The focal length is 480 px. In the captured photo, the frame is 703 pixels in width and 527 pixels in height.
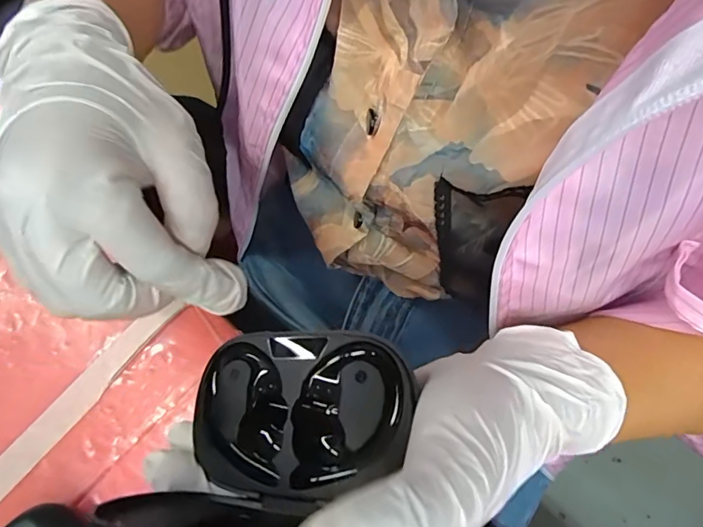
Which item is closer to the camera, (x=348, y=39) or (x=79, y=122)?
(x=79, y=122)

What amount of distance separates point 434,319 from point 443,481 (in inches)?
8.78

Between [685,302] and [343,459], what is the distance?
139mm

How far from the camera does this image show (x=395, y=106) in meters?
0.19

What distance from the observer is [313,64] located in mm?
218

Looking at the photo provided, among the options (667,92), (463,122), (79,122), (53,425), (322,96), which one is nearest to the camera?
(667,92)

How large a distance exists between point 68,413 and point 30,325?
2.35 inches

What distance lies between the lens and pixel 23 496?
254 mm

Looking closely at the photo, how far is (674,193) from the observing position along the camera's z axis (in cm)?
17.4

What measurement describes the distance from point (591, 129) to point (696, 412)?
147 millimetres

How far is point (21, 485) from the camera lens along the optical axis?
0.26 metres

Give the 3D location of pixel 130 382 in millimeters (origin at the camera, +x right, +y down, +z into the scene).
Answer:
(-131, 71, 275)

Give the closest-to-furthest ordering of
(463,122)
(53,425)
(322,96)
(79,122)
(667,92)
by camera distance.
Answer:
1. (667,92)
2. (79,122)
3. (463,122)
4. (322,96)
5. (53,425)

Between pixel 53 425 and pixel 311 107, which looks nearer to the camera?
pixel 311 107

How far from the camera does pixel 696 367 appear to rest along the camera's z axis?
206 millimetres

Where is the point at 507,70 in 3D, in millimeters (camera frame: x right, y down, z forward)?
(51, -63, 163)

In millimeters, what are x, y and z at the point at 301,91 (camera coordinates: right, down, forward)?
(-24, -81, 229)

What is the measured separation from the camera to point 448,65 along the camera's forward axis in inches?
7.35

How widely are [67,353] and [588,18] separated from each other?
30.2 cm

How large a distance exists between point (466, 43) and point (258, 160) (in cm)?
14.4

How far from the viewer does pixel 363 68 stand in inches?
8.09

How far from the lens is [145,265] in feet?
0.56

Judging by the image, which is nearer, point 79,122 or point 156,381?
point 79,122
